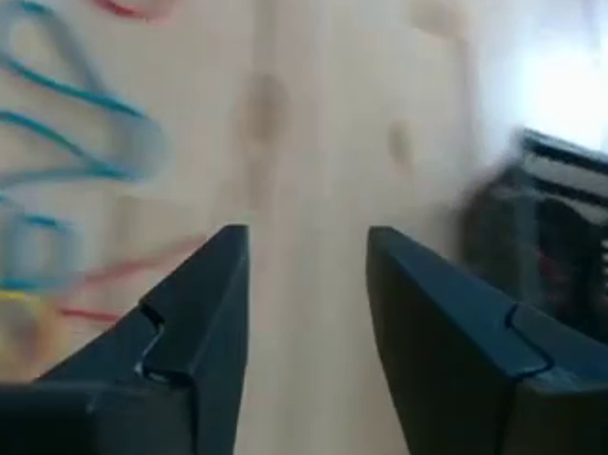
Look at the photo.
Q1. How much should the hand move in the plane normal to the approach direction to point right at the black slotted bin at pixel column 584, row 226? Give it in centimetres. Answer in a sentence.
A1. In the gripper's own frame, pointing the fingers straight at the black slotted bin at pixel column 584, row 226 calls for a shift of 14.1 centimeters to the right and 8.0 centimeters down.

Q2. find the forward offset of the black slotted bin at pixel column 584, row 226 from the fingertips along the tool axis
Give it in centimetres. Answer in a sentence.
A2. The forward offset of the black slotted bin at pixel column 584, row 226 from the gripper's fingertips along the tool axis is 16.7 centimeters.

